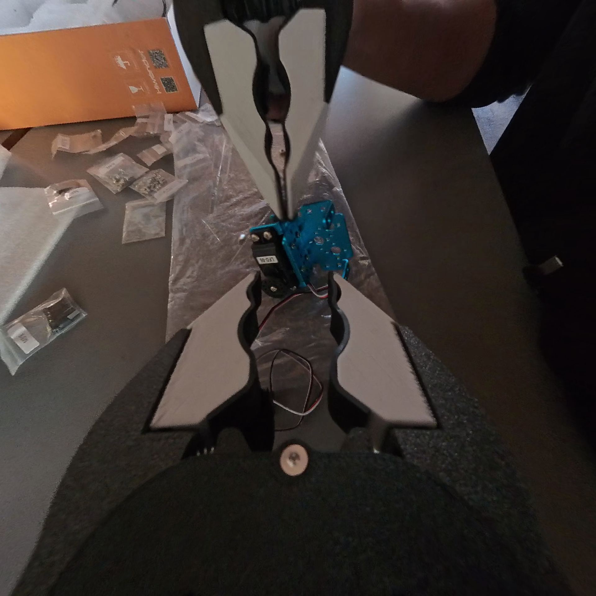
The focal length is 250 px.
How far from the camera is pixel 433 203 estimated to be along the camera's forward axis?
0.825 ft

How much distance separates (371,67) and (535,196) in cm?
20.7

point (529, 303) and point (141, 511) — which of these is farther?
point (529, 303)

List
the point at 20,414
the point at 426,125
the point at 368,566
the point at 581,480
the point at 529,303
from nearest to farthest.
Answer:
the point at 368,566
the point at 581,480
the point at 20,414
the point at 529,303
the point at 426,125

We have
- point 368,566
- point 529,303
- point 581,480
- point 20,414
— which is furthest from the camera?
point 529,303

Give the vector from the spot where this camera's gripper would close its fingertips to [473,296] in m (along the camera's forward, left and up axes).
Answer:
(0.051, -0.143, -0.013)

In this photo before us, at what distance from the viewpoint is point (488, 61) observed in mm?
274

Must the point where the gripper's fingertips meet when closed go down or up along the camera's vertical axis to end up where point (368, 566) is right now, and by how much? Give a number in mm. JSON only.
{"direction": "down", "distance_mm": 56}

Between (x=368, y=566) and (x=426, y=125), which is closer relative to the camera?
(x=368, y=566)

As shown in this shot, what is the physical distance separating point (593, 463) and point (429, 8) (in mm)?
391

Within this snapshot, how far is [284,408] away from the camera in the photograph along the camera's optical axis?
162mm

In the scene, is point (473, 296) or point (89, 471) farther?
point (473, 296)

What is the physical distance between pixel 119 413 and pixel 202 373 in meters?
0.02

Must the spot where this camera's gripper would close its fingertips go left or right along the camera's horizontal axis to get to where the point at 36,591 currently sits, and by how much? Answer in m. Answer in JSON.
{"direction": "left", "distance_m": 0.041}

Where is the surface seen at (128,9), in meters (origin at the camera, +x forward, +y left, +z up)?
(0.333, 0.225, 0.384)

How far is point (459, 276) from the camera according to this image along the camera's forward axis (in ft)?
0.69

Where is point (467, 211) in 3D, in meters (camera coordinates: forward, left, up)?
(0.244, -0.166, 0.084)

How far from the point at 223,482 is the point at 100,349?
199 millimetres

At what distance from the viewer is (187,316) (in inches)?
7.96

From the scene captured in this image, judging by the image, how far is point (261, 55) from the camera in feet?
0.49

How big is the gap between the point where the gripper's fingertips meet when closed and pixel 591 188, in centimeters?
20.1

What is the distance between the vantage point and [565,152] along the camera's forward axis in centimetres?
18.6

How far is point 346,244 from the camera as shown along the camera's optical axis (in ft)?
0.59

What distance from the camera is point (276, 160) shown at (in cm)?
28.3

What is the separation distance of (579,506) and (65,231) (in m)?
0.44

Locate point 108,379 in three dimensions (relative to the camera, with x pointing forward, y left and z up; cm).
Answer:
(18.1, 13.7, -5.9)

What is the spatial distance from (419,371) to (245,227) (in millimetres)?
210
